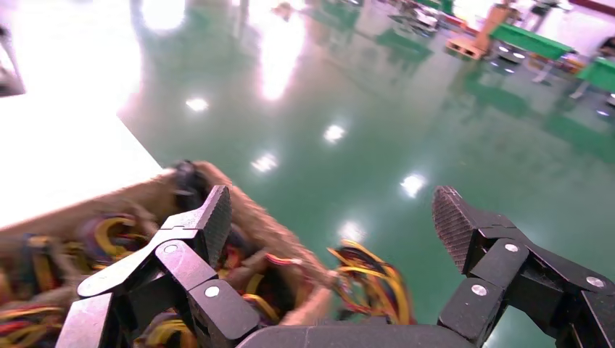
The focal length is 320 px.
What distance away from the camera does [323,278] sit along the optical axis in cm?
37.1

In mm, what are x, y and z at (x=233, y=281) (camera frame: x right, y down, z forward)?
(-86, 118, 359)

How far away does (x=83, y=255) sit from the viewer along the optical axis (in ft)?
1.147

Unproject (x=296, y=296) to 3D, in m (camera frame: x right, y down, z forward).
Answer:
(-0.015, 0.142, 0.376)

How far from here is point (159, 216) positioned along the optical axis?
429mm

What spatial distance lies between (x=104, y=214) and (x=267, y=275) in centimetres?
21.6

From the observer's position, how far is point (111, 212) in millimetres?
393

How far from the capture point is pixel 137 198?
41.0 cm

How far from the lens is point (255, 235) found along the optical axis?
0.414 metres

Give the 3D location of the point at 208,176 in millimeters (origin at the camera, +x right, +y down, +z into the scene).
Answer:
(-144, -1, 452)

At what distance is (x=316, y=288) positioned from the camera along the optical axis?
0.366 meters

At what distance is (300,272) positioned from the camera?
14.71 inches

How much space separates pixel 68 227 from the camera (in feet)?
1.221
